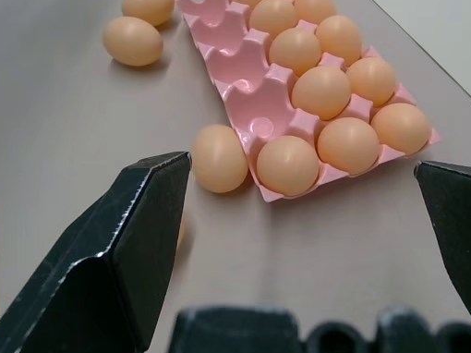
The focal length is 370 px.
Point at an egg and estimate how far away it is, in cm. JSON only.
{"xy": [131, 39], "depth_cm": 29.1}
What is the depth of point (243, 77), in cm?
30.1
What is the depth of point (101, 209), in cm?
6.3
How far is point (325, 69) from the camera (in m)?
0.265
